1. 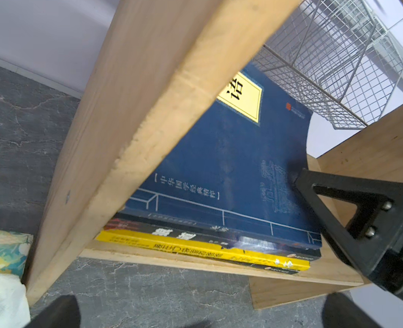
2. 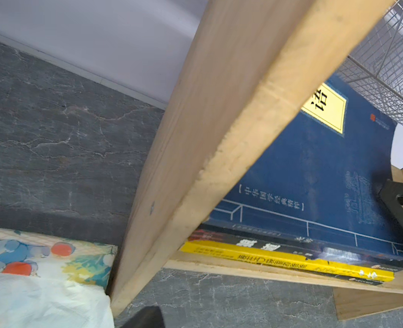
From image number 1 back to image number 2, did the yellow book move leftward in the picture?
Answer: no
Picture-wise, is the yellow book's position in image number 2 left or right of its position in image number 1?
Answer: right
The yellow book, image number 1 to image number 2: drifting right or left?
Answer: right
